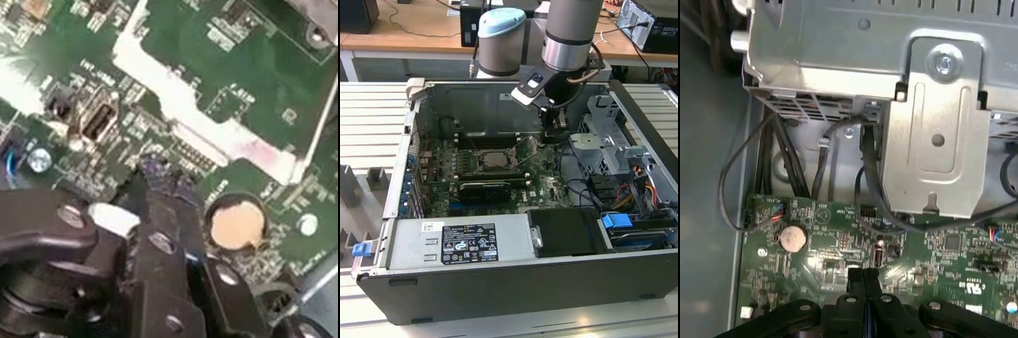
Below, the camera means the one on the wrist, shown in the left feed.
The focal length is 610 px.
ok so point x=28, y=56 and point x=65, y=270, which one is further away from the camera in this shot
point x=28, y=56
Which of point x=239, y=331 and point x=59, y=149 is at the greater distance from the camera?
point x=59, y=149
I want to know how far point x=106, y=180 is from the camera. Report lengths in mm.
214 millimetres
